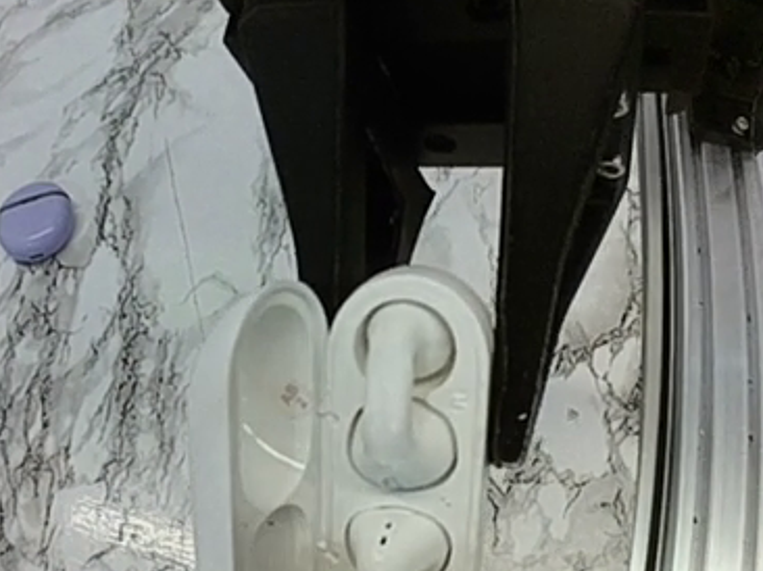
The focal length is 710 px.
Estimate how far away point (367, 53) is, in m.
0.126
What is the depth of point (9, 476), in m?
0.328
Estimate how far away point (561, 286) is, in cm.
10.7
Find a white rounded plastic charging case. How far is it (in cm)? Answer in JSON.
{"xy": [278, 382], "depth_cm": 9.9}
